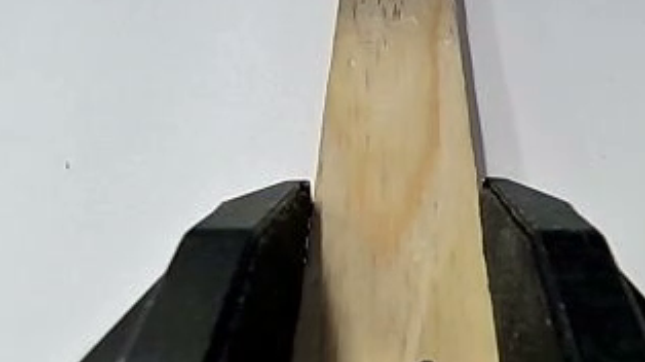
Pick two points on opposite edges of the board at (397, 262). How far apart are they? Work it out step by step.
Physical size ≈ 2.6 cm
Opposite edges: (307, 273), (481, 253)
Size in pixels = √((481 - 307)² + (273 - 253)²) = 175 px
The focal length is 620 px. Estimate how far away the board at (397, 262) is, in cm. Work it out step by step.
Distance = focal length · physical size / size in pixels = 620 · 2.6 / 175 = 9.2 cm
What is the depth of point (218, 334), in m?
0.062
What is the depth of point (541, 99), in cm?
12.1
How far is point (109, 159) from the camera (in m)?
0.113
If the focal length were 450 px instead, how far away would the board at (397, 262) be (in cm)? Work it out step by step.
Distance = focal length · physical size / size in pixels = 450 · 2.6 / 175 = 6.7 cm
